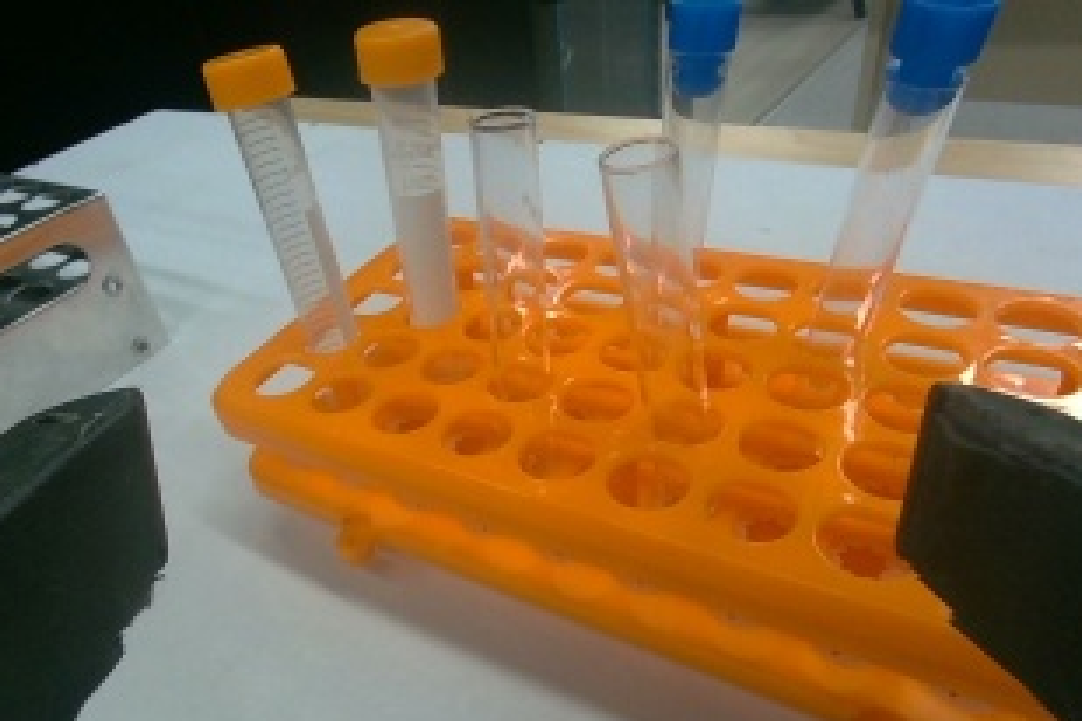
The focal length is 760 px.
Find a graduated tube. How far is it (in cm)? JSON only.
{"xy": [246, 78], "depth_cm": 18.7}
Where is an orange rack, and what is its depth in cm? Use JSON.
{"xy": [730, 568], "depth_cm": 14.8}
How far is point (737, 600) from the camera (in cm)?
14.8
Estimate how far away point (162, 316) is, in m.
0.37
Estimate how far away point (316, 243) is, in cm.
21.6
